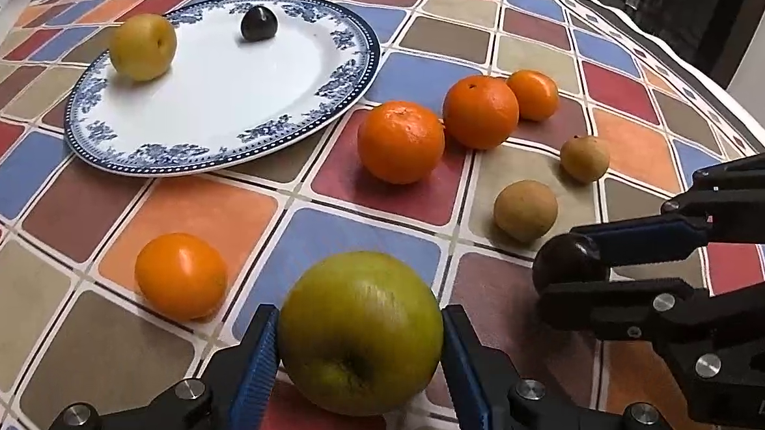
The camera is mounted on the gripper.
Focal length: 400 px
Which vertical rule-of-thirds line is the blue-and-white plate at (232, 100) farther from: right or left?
Right.

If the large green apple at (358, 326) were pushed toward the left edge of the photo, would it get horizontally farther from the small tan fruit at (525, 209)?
Yes.

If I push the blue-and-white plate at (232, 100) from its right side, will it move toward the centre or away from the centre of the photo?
Away from the centre.

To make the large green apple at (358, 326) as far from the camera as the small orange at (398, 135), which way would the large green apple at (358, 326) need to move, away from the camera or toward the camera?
Away from the camera.

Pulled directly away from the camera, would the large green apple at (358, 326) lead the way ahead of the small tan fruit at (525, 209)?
No.

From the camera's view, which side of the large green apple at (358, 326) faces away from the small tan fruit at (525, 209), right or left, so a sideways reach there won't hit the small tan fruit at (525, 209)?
Left.

